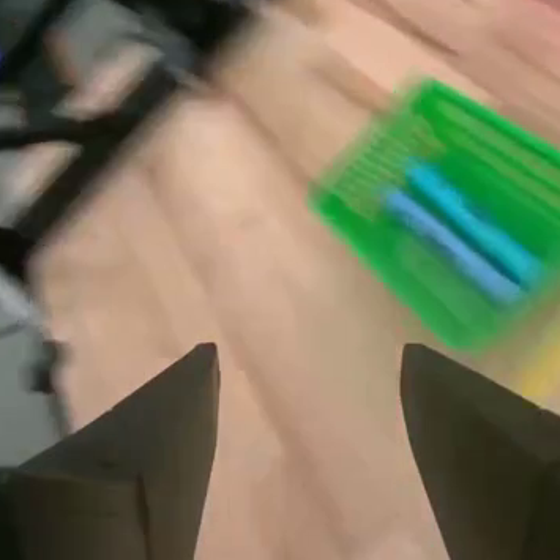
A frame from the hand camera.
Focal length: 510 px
**Question:** Which vertical edge of the picture, right or left, is furthest from the green tray at pixel (548, 199)?
**Answer:** Left

**Question:** Should the camera pan right to bring the green tray at pixel (548, 199) to the centre of the shot?
**Answer:** Yes

